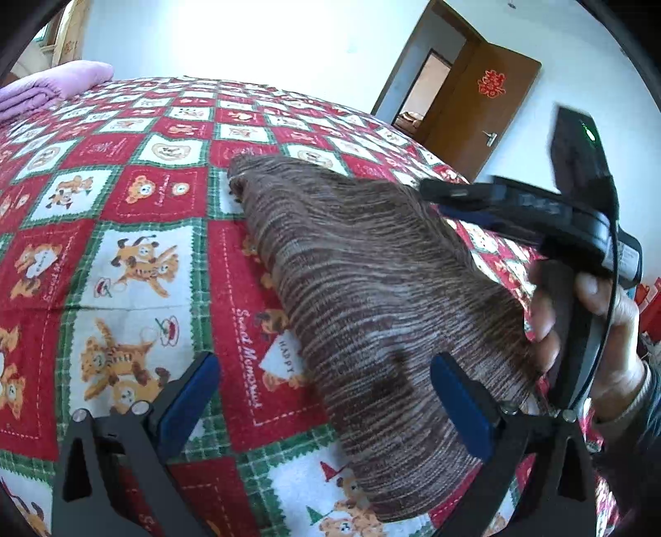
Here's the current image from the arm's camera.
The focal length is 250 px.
Depth to pixel [179, 206], please. 7.0 inches
does the brown door sit closer to the lens than pixel [196, 295] does
Yes or no? no
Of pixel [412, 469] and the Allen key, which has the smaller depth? There isn't an Allen key in this view.
